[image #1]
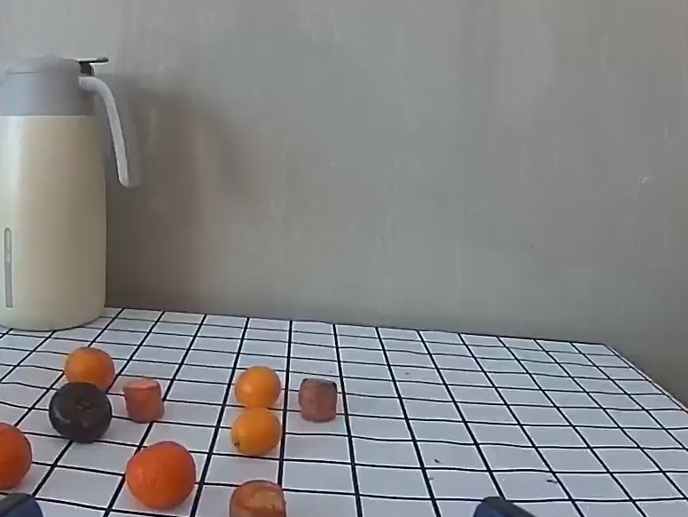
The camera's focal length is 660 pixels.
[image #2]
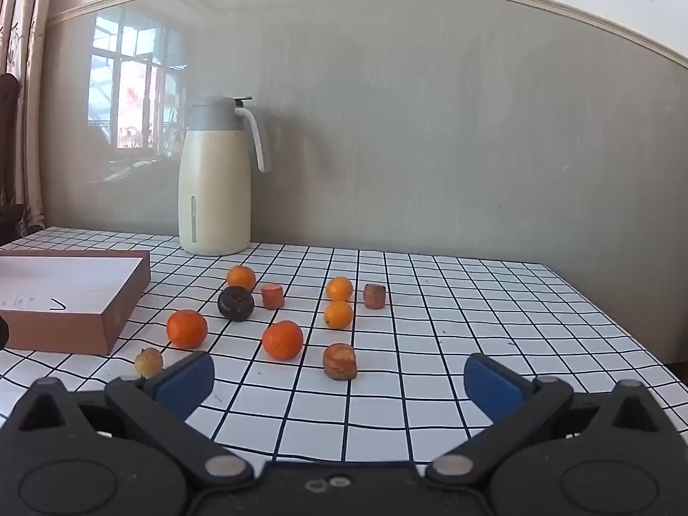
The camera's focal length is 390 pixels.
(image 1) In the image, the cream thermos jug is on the left.
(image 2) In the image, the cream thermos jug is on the left.
